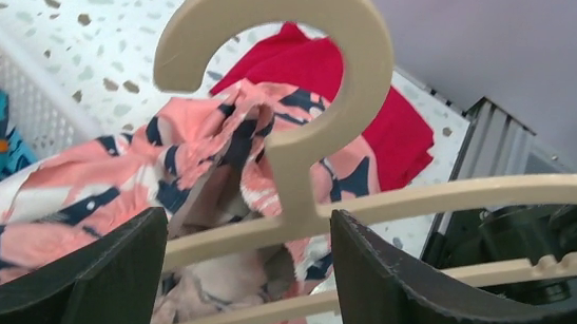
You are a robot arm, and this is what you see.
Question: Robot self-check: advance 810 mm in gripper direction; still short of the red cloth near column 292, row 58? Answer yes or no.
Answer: no

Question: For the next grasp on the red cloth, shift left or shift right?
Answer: right

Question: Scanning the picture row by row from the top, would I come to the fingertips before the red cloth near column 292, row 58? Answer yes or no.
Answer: no

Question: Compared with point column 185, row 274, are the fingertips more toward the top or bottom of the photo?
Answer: top

